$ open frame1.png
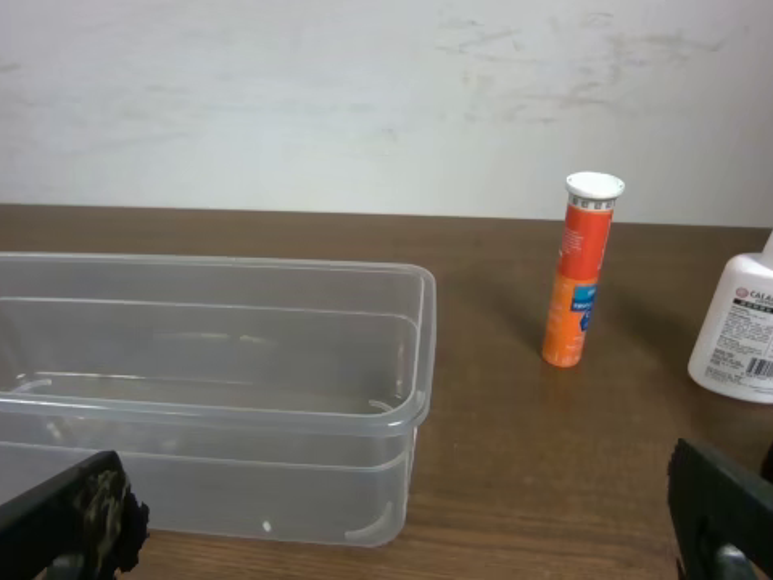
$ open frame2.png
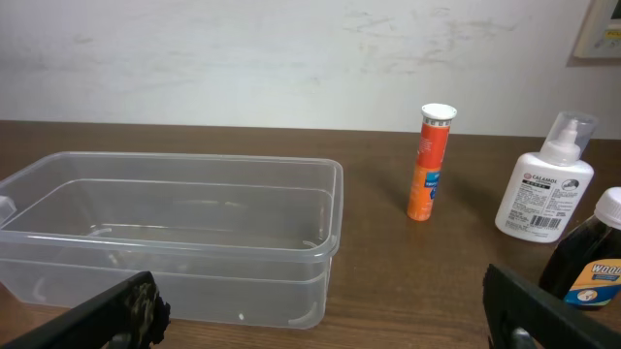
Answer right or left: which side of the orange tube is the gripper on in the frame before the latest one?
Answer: left
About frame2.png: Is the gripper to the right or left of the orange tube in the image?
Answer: left
